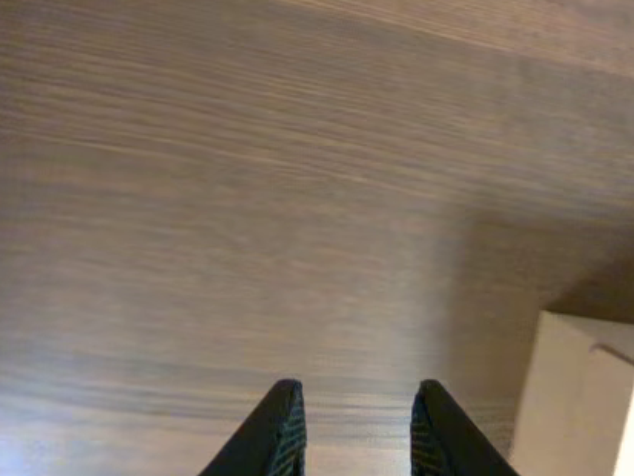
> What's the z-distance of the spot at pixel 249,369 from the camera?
33.3 centimeters
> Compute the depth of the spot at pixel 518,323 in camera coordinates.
34.1 centimeters
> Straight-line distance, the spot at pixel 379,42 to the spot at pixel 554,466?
28.9 centimeters
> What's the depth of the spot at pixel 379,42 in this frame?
31.3 centimeters
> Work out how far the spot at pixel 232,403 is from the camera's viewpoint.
33.5 centimeters
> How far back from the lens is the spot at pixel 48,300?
32.0 centimeters
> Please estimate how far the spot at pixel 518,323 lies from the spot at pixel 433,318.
6.3 centimeters
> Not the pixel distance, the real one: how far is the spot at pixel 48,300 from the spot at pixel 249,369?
12.9 centimeters
